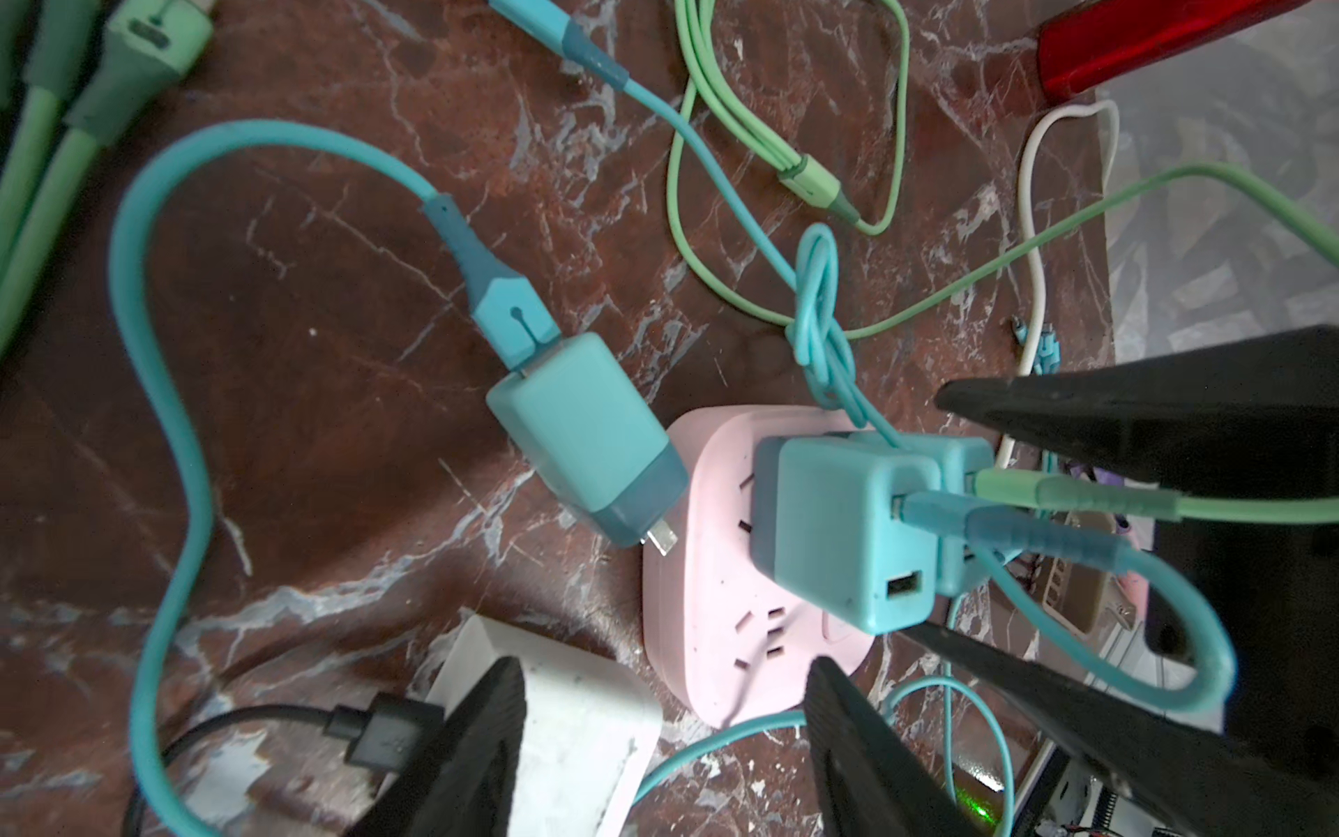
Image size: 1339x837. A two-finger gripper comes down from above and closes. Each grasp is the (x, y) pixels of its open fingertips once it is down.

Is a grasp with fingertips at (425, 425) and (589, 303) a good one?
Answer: Yes

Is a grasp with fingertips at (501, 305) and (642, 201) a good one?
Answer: No

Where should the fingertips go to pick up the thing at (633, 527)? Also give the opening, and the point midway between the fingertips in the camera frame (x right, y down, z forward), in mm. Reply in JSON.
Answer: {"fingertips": [[421, 408], [568, 292]], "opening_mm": 49, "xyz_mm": [-44, -18, 126]}

